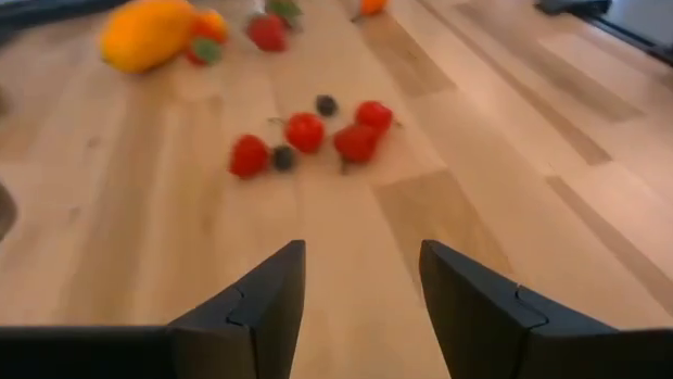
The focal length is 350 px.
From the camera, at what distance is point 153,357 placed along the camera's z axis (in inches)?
1.35

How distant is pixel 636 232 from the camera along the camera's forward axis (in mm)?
162

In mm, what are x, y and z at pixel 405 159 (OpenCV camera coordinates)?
(42, -18, 214)

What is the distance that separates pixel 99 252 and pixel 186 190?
57 mm

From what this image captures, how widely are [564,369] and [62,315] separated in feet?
0.684

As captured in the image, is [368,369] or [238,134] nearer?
[368,369]

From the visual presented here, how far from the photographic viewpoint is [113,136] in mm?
270

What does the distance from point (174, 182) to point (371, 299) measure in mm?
148

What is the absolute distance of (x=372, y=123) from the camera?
0.712 feet

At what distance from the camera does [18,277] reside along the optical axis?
18.8 cm

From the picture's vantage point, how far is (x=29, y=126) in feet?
0.973

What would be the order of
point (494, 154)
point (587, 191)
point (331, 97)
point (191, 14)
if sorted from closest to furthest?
1. point (587, 191)
2. point (494, 154)
3. point (331, 97)
4. point (191, 14)

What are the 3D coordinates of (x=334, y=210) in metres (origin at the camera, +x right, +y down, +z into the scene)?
(-0.001, 0.011, 0.193)

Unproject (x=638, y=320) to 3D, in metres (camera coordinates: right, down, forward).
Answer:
(0.119, 0.052, 0.136)

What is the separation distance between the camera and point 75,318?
0.548 ft

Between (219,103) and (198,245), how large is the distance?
13.9 cm

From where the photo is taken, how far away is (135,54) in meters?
0.312

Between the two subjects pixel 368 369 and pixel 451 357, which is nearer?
pixel 451 357

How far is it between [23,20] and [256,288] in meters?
0.630

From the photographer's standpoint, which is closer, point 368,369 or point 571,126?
point 368,369

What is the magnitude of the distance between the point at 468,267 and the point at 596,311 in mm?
97

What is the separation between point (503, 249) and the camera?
165mm

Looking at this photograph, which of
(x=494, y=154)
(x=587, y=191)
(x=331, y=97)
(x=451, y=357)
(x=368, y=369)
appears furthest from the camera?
(x=331, y=97)
